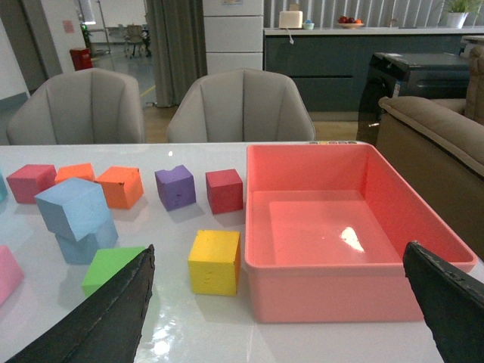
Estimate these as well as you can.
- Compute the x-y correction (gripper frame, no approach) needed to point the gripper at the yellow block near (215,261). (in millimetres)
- Move 42 millimetres to the left and 199 millimetres down.
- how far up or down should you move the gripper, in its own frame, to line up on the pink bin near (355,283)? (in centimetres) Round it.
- The TCP, moving up or down in the tool frame to center on the pink bin near (355,283), needs to go 18 centimetres down.
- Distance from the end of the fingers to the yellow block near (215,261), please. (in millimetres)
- It's 285 millimetres.
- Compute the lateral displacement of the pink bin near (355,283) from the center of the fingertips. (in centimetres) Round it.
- I'd say 11 centimetres to the right.
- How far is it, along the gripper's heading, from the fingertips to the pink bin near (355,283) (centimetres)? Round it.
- 15 centimetres more.
